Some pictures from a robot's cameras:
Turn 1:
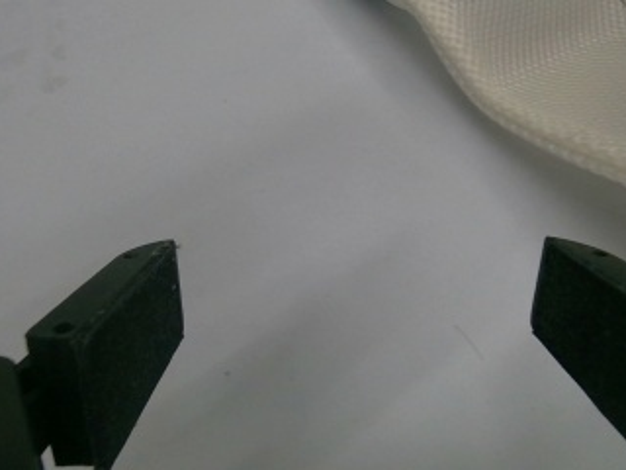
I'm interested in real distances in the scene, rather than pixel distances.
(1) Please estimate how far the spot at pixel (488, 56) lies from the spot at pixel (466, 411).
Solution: 0.153 metres
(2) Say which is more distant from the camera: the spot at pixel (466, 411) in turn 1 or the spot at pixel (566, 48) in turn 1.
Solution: the spot at pixel (566, 48) in turn 1
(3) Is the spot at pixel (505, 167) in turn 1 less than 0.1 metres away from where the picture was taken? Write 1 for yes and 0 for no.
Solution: 0
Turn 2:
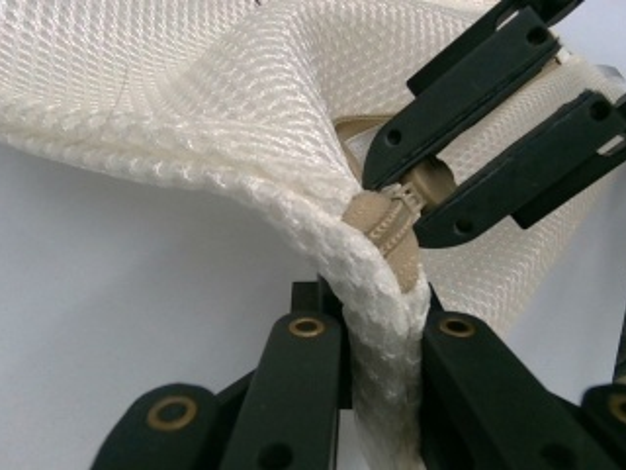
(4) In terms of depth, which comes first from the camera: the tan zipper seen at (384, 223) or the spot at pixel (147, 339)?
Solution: the tan zipper seen at (384, 223)
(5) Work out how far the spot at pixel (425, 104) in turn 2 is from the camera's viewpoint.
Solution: 0.069 metres
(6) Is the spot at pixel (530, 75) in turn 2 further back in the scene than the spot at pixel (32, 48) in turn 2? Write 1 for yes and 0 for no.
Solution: 0
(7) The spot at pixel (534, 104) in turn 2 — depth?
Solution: 0.194 metres
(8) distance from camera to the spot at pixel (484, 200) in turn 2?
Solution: 0.073 metres
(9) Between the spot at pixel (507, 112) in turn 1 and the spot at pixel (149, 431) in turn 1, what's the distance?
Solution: 0.182 metres
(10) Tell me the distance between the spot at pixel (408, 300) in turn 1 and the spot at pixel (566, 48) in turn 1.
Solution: 0.158 metres
